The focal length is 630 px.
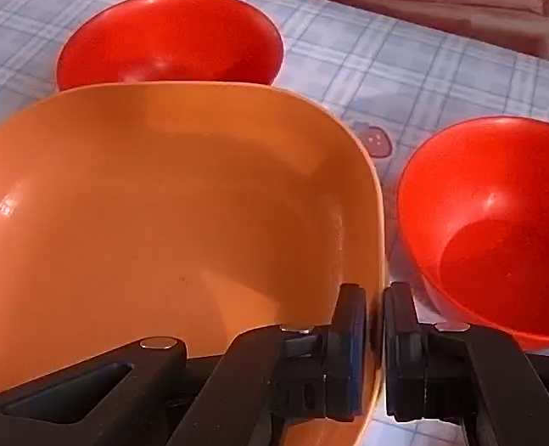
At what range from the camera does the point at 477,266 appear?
11.30 inches

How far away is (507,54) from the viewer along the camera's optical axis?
402mm

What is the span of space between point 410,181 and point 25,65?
0.883 feet

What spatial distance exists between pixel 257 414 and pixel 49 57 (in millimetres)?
374

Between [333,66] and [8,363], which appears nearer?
[8,363]

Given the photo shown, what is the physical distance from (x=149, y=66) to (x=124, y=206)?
0.183 meters

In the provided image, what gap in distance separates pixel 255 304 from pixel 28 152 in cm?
8.8

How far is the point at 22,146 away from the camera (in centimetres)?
19.3

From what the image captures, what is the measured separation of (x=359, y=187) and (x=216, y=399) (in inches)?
4.10

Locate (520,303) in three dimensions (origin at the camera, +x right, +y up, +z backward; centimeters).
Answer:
(11.1, -3.9, -27.5)

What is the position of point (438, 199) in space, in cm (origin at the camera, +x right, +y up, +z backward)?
(7.4, 1.0, -28.2)

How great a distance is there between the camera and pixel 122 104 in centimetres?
19.3

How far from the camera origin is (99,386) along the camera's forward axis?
86 millimetres

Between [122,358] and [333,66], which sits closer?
[122,358]

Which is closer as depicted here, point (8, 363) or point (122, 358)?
point (122, 358)

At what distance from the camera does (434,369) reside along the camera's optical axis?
0.324 feet

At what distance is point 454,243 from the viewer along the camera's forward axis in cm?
29.4

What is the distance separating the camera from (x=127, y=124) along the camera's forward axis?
7.73 inches

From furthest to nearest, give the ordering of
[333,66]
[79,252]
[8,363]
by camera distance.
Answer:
[333,66] → [79,252] → [8,363]

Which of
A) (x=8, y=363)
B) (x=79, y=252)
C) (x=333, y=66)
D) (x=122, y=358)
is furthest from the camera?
(x=333, y=66)

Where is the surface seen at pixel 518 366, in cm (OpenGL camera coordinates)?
(3.3, -2.1, -8.3)

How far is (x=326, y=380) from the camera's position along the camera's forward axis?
0.098 meters

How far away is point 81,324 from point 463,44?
0.329 metres
